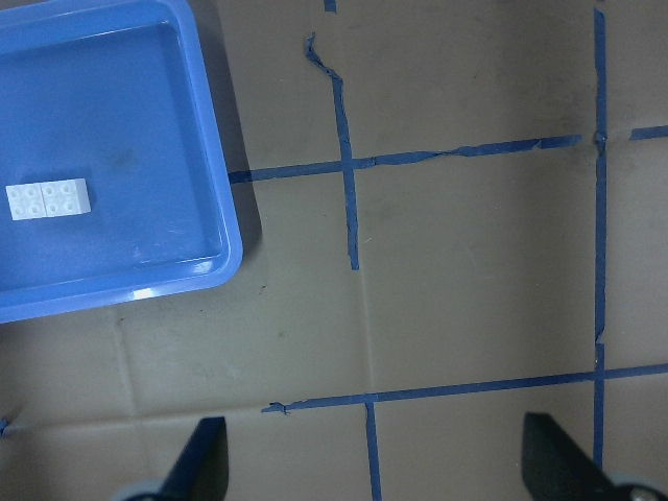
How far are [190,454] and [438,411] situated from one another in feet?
1.406

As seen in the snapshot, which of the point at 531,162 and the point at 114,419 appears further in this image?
the point at 114,419

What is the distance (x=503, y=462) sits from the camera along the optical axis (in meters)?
0.519

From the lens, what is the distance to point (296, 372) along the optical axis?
0.499 m

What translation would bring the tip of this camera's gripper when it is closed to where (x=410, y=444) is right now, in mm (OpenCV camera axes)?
(67, 148, 355)

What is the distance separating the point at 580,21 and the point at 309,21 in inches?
9.51

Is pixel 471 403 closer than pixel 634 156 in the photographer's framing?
No

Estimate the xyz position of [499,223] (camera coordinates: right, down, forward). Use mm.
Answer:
(157, -26, 468)

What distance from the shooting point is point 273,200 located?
0.464 meters

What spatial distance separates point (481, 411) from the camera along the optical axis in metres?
0.507

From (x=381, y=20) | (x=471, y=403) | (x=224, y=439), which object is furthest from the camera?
(x=471, y=403)

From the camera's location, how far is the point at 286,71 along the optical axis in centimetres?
44.0

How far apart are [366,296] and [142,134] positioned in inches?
10.37

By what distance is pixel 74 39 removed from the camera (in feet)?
1.420

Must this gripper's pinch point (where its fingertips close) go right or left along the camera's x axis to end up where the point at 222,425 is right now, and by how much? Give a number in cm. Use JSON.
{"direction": "left", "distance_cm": 4.5}

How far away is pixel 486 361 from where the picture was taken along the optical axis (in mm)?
497

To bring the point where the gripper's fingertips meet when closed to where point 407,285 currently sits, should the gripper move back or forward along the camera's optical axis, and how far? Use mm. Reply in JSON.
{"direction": "forward", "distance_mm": 320}

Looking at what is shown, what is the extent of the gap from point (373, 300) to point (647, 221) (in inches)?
10.84

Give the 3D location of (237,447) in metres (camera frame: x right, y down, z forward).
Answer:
(-0.105, 0.210, 0.517)

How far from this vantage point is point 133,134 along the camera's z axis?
452mm

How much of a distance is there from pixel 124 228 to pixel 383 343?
0.916 feet

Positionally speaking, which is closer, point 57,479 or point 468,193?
point 468,193

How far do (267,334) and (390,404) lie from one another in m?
0.148

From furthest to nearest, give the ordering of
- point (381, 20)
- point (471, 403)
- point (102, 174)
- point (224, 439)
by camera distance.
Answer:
1. point (471, 403)
2. point (102, 174)
3. point (381, 20)
4. point (224, 439)

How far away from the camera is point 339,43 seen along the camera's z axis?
435mm

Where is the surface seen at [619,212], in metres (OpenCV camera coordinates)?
(0.272, -0.037, 0.465)

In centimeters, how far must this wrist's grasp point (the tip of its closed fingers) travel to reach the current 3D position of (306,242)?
32.1
